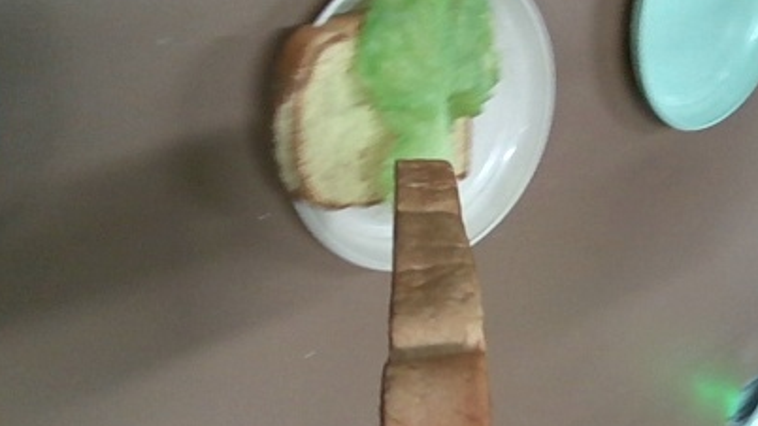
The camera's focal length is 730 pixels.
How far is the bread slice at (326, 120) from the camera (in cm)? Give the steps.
Actual span ≈ 10.2 cm
Endpoints: (300, 27), (350, 206)
Span in the image = √((350 − 300)² + (206 − 27)²) = 186 px
Depth = focal length × actual span ÷ span in the image = 730 × 10.2 ÷ 186 = 40.0 cm
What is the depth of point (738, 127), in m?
0.726
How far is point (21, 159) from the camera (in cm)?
34.1
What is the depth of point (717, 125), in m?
0.700
